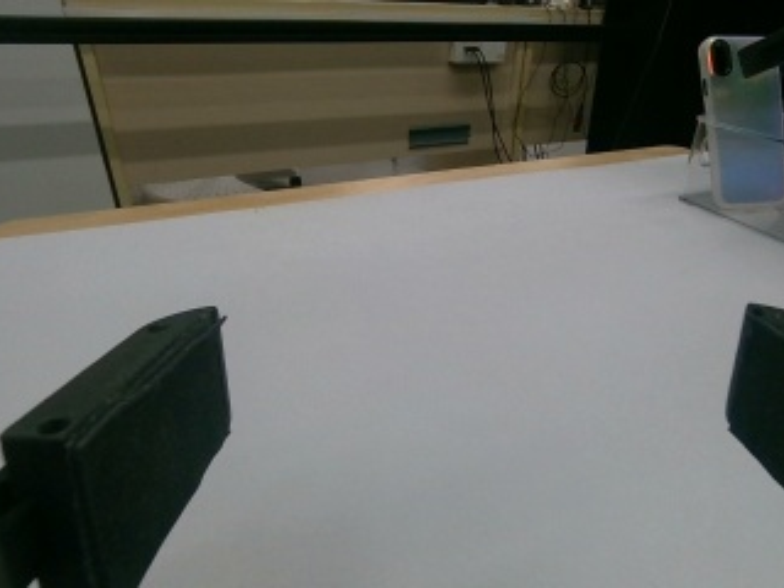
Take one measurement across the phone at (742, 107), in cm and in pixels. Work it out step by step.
Physical size ≈ 14.0 cm
Edge pixels: (737, 38), (750, 204)
Size in the image = √((750 − 737)² + (204 − 38)²) = 167 px
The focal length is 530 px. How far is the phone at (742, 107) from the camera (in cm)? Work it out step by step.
Depth = focal length × physical size / size in the image = 530 × 14.0 / 167 = 44.4 cm
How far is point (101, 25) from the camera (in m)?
0.882
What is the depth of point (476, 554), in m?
0.170
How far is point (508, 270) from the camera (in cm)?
34.6
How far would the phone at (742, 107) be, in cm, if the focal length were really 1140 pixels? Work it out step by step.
Depth = focal length × physical size / size in the image = 1140 × 14.0 / 167 = 95.6 cm
